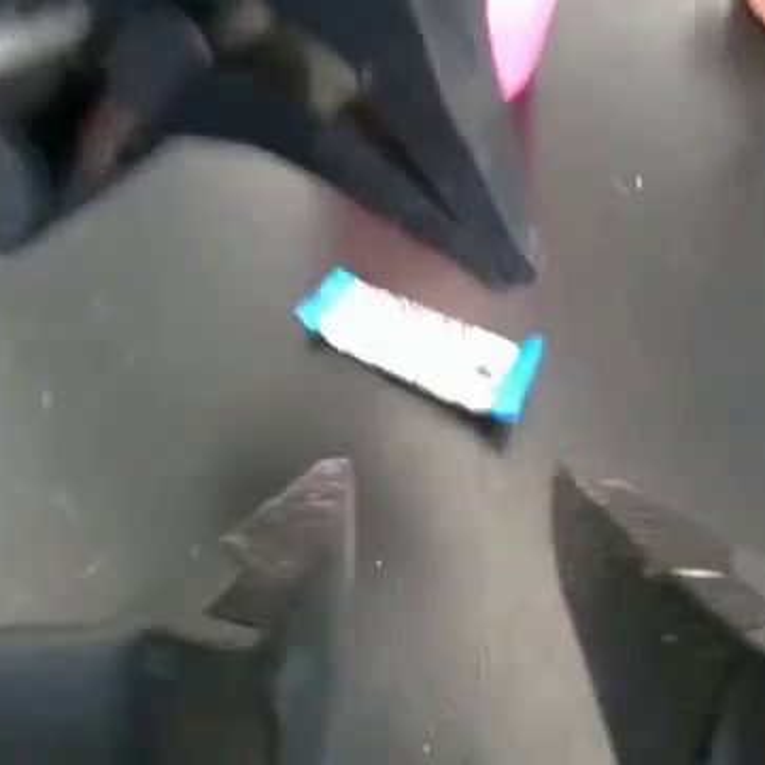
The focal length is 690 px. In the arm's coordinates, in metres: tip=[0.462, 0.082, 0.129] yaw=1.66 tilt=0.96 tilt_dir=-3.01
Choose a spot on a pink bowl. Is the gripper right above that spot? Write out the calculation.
Pink bowl: at (523, 43)
Spot straight below the gripper: (443, 664)
Offset right in the picture ≈ 0.048 m
Offset up in the picture ≈ 0.273 m
Picture right, in the arm's axes = (cos(yaw), sin(yaw)) = (cos(1.66), sin(1.66)) = (-0.089, 0.996)
Picture up, in the arm's axes = (-sin(yaw), cos(yaw)) = (-0.996, -0.089)
Move = offset right × picture right + offset up × picture up = 0.048 × (-0.089, 0.996) + 0.273 × (-0.996, -0.089) = (-0.276, 0.024) m
Target = tip + move = (0.462, 0.082) + (-0.276, 0.024) = (0.186, 0.106) m
Distance to move = √((-0.276)² + 0.024²) = 0.277 m
Lined up (within 0.02 m)? 0.277 ≥ 0.02, so no
